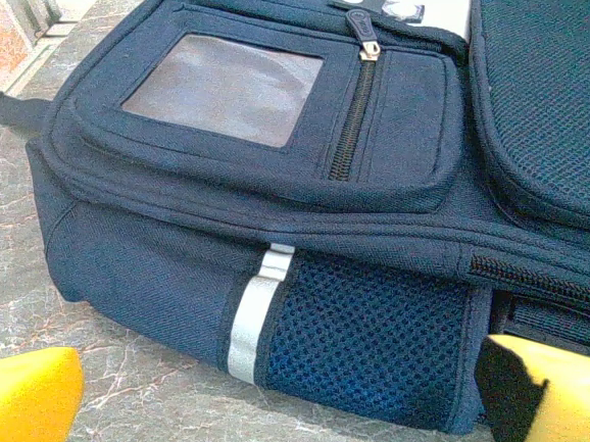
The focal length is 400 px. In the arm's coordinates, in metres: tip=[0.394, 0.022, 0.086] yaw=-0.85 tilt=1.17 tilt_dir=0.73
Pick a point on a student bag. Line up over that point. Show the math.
Student bag: at (258, 167)
Spot straight below the gripper: (286, 431)
Gap right in the image ≈ -0.008 m
Gap up in the image ≈ 0.079 m
Image right, in the arm's axes = (cos(yaw), sin(yaw)) = (cos(-0.85), sin(-0.85)) = (0.660, -0.751)
Image up, in the arm's axes = (-sin(yaw), cos(yaw)) = (0.751, 0.660)
Move = gap right * image right + gap up * image up = -0.008 * (0.660, -0.751) + 0.079 * (0.751, 0.660) = (0.054, 0.058) m
Goal = tip + move = (0.394, 0.022) + (0.054, 0.058) = (0.448, 0.080) m
Length of the move = sqrt(0.054^2 + 0.058^2) = 0.079 m
Lined up before moving (within 0.02 m)? 0.079 >= 0.02, so no
